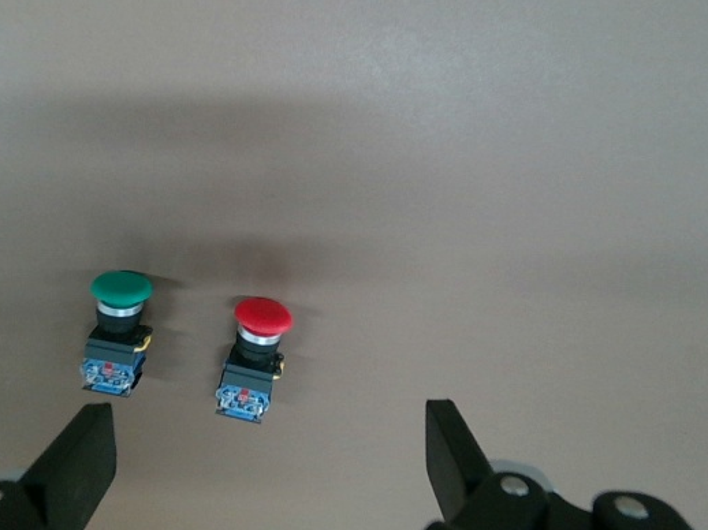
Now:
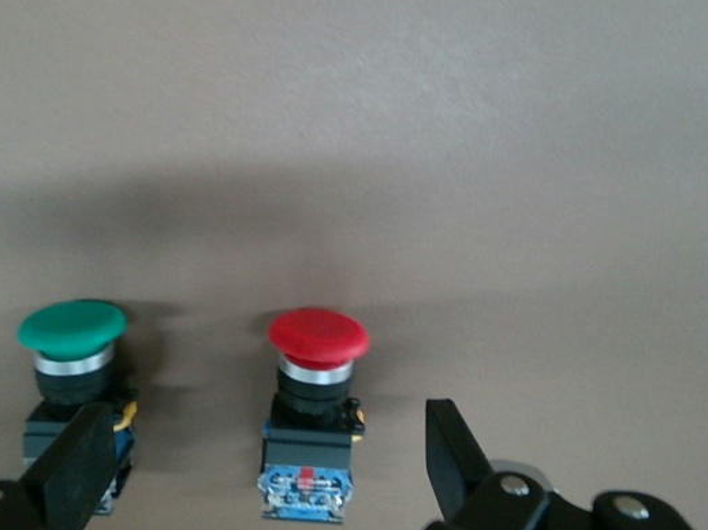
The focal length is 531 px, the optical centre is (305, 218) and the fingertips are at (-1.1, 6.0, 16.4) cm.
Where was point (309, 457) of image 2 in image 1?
[247, 383]
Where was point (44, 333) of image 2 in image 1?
[104, 291]
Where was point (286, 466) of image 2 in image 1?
[233, 386]
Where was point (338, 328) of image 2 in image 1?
[276, 314]
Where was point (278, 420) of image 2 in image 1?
[233, 360]
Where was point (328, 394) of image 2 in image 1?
[263, 350]
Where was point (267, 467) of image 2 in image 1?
[222, 385]
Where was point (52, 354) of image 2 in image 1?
[107, 303]
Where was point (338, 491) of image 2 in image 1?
[261, 404]
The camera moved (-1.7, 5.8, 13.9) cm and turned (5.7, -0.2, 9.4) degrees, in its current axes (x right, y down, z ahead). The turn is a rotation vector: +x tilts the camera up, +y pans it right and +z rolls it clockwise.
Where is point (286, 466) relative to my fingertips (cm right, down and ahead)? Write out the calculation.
Same point in image 1: (233, 386)
Lens distortion: small, but the point shifts too little to triangulate reliably
Depth ≈ 20.5 cm
Right of the camera = (x − centre x) × depth ÷ focal length = (286 − 305) × 20.5 ÷ 531 = -0.7 cm
Down from the camera = (y − centre y) × depth ÷ focal length = (466 − 218) × 20.5 ÷ 531 = 9.6 cm
Offset = (right, down, depth) − fingertips = (-0.7, 9.6, 20.5) − (-1.1, 6.0, 16.4) = (0.4, 3.6, 4.1) cm
If I closed now, would that point be between the fingertips? no
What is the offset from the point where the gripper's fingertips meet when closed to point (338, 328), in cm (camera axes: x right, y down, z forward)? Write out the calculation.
Same point in image 1: (276, 314)
Lens distortion: small
Corrected for the turn = (276, 314) rotated by (-5.7, 0.2, -9.4) degrees = (298, 373)
Shift in y = 373 − 328 = 45 px
Pixels from centre = 373 − 218 = 155 px
Depth = (focal length × move down − pixels from centre × move ahead) ÷ shift = (531 × 5.8 − 155 × 13.9) ÷ 45 = (3079.8 − 2154.5) ÷ 45 = 925.3 ÷ 45 = 20.6 cm
Right of the camera = (x − centre x) × depth ÷ focal length = (338 − 305) × 20.6 ÷ 531 = 1.3 cm
Down from the camera = (y − centre y) × depth ÷ focal length = (328 − 218) × 20.6 ÷ 531 = 4.3 cm
Offset = (right, down, depth) − fingertips = (1.3, 4.3, 20.6) − (-1.1, 6.0, 16.4) = (2.4, -1.7, 4.2) cm
If I closed now, would that point be between the fingertips? no
